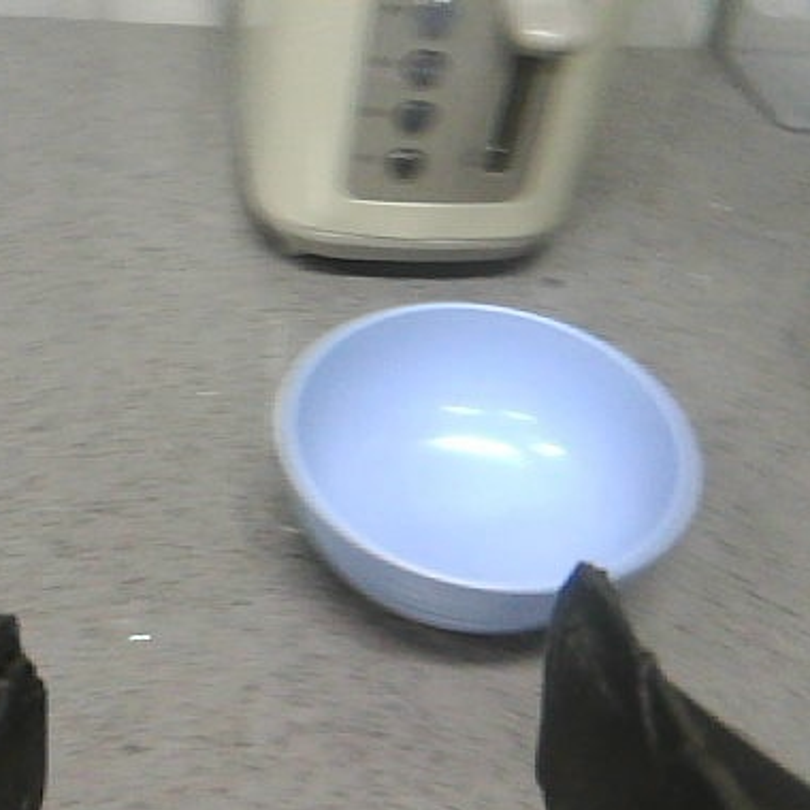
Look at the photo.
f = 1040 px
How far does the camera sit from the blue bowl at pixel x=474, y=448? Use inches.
Close to 15.5 inches.
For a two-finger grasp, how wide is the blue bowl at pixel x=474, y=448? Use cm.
Looks like 13.1 centimetres.
